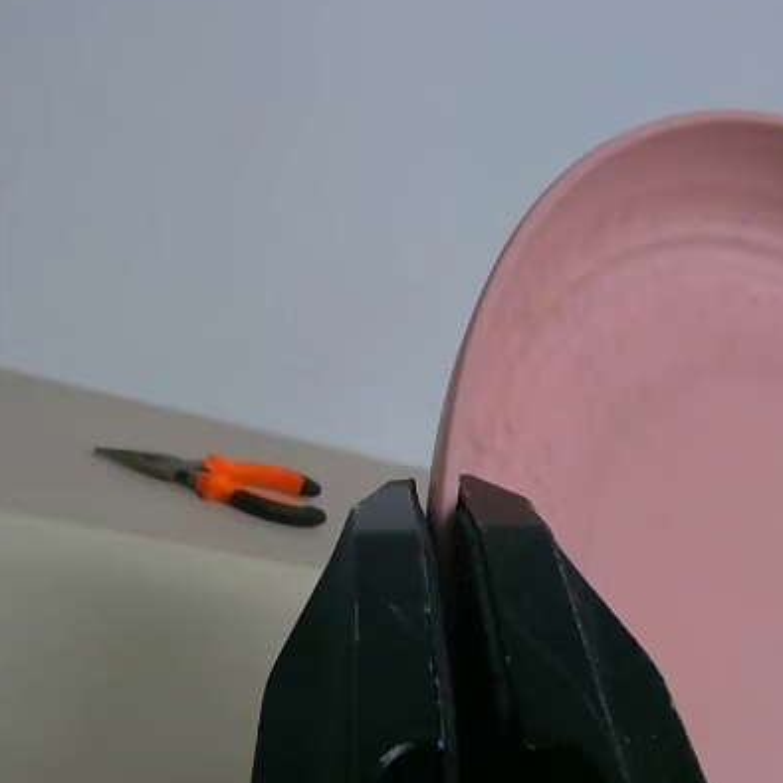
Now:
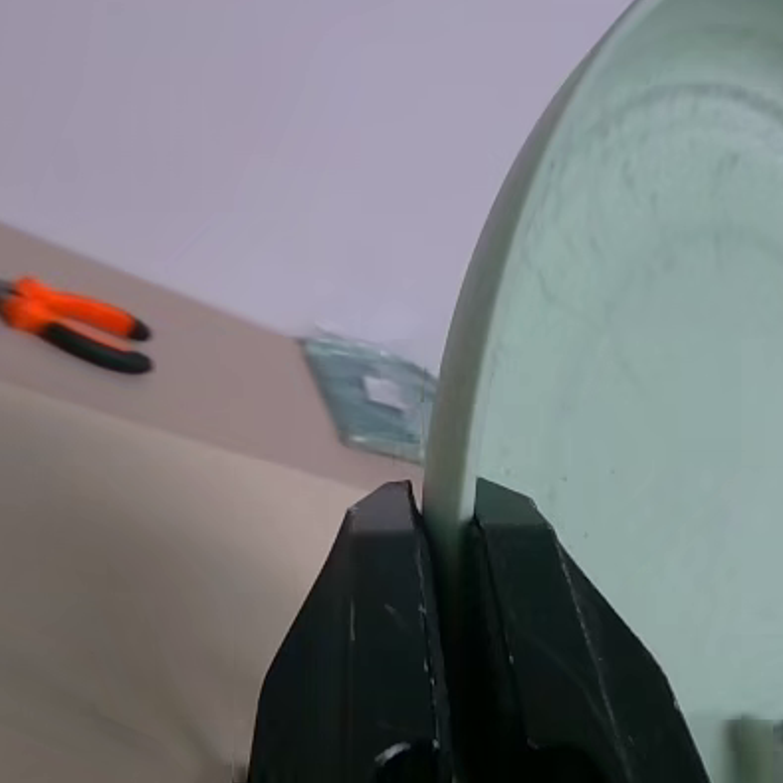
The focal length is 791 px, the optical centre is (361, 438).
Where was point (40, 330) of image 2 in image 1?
[228, 499]
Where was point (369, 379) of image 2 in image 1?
hidden
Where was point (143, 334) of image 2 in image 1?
[314, 489]
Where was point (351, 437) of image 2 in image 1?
hidden
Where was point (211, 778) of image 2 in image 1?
out of view
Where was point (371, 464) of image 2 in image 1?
hidden
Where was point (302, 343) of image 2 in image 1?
hidden
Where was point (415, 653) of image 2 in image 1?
on the gripper
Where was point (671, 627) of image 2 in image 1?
out of view
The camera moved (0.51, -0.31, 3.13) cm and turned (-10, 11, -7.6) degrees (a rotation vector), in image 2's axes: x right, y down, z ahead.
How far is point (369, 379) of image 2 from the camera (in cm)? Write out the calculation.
In image 1: hidden, so can't triangulate
Depth: about 68.5 cm
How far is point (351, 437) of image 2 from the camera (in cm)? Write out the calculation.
In image 1: hidden, so can't triangulate
Depth: about 60.6 cm
